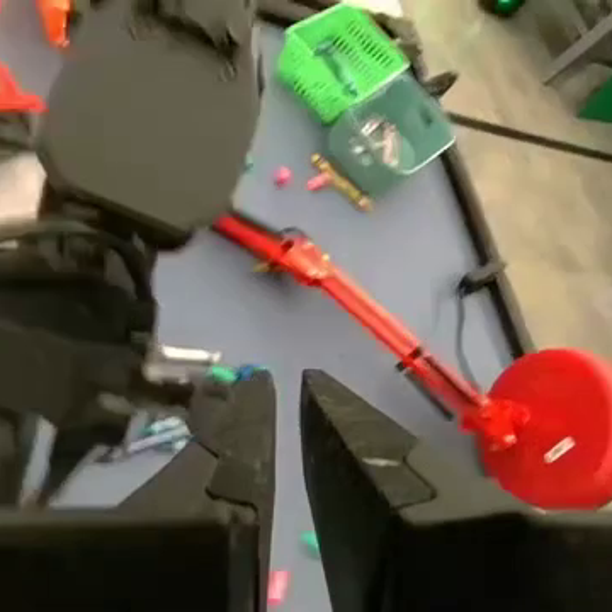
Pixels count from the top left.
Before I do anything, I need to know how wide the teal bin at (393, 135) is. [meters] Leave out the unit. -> 0.108
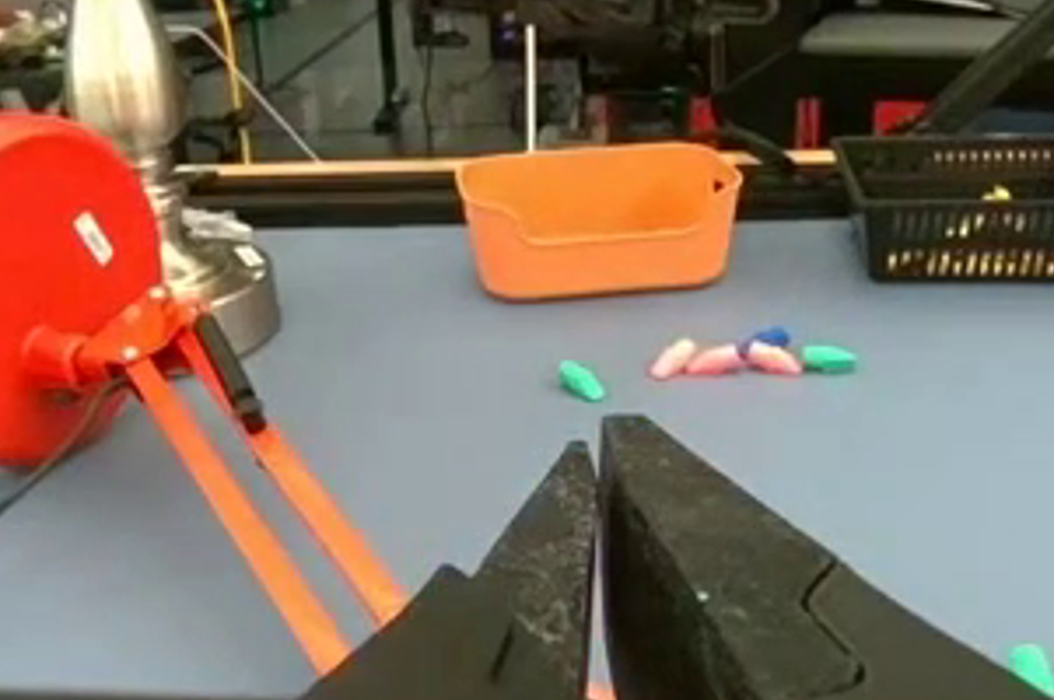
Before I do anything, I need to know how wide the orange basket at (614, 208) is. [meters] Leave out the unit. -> 0.143
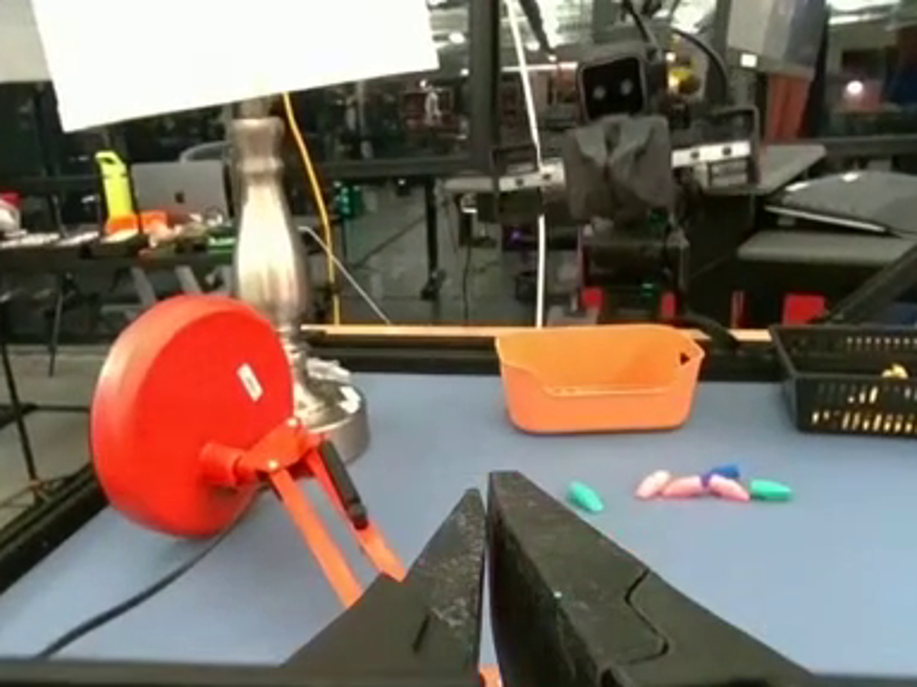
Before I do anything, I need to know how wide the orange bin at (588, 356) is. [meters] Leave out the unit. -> 0.148
